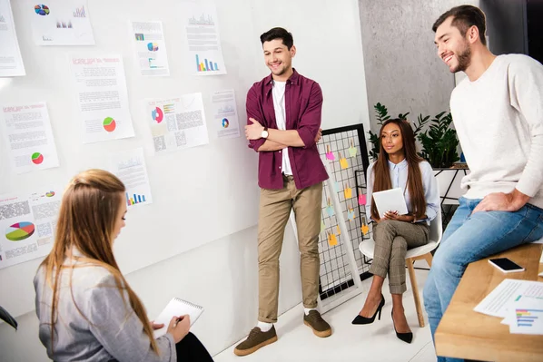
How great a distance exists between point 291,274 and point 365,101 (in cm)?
148

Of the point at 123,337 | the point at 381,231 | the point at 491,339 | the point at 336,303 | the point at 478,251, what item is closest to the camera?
the point at 491,339

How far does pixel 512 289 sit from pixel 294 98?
167 centimetres

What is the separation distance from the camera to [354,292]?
10.9 ft

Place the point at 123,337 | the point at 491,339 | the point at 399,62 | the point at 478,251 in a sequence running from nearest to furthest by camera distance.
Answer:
1. the point at 491,339
2. the point at 123,337
3. the point at 478,251
4. the point at 399,62

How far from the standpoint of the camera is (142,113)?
7.75ft

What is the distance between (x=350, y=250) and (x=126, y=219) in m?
1.63

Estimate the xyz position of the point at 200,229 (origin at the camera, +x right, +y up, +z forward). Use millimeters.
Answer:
(-391, -269, 2638)

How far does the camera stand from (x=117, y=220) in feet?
4.75

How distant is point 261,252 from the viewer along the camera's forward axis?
2.83 m

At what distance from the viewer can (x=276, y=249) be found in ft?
9.29

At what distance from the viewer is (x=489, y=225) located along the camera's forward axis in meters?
1.76

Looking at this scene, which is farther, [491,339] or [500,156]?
[500,156]

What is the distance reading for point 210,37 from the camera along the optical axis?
8.74 ft

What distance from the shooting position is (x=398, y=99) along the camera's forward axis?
4.13m

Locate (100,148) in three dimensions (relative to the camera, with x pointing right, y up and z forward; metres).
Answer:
(-0.78, 0.15, 2.20)

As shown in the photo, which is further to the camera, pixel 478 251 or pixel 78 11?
pixel 78 11

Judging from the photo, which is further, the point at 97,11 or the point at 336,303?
the point at 336,303

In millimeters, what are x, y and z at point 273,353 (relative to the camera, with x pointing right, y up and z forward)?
(13, -965, 2692)

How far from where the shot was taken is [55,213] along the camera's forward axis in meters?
2.05

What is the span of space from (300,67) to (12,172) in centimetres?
195

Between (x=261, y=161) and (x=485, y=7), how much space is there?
2187 mm

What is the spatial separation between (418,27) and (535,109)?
7.83 ft
